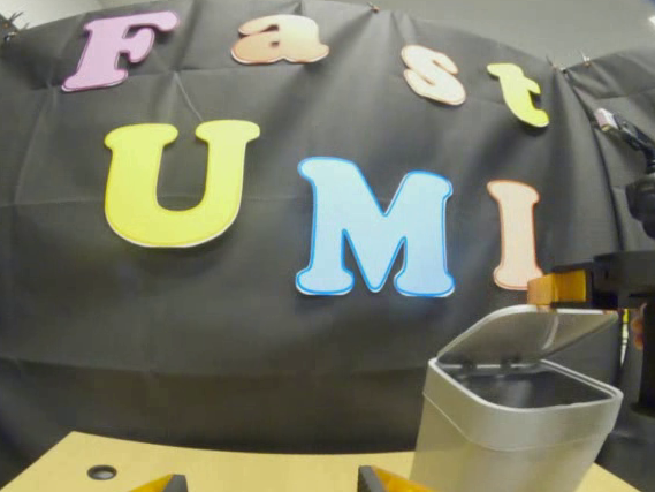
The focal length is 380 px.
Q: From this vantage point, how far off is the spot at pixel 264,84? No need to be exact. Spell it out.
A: eight hundred sixty-one millimetres
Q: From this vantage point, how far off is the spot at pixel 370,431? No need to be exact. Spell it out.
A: seven hundred forty-seven millimetres
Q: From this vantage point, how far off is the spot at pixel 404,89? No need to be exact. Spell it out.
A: nine hundred twenty-eight millimetres
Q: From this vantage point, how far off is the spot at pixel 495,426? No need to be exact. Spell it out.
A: two hundred ninety millimetres
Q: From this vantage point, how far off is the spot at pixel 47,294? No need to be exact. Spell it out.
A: six hundred seventy-one millimetres
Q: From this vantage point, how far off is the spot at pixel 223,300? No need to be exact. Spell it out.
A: seven hundred forty-one millimetres
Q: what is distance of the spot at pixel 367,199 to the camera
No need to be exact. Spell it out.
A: eight hundred thirty-eight millimetres
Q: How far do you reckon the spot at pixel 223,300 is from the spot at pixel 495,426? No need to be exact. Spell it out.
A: five hundred ninety-eight millimetres
